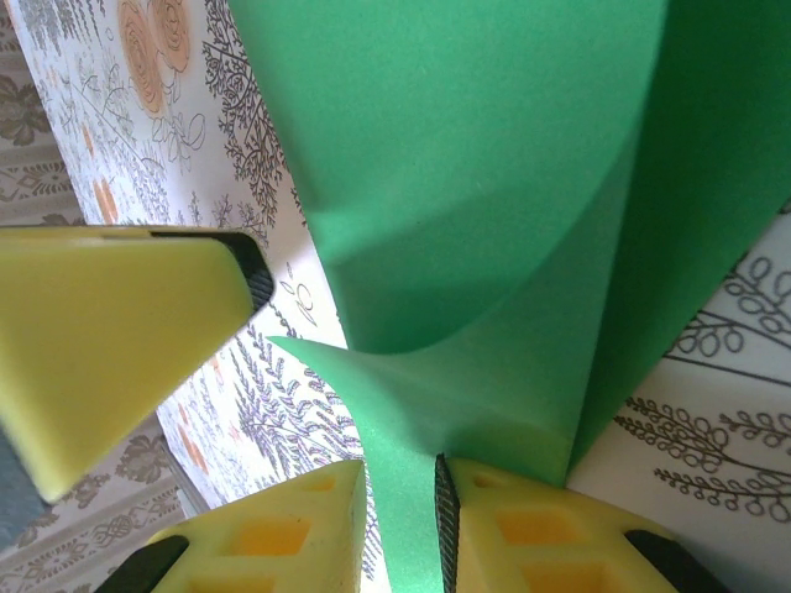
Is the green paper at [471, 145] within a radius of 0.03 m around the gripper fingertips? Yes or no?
no
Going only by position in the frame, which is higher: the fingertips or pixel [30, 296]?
pixel [30, 296]
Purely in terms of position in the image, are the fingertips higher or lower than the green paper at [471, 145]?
lower
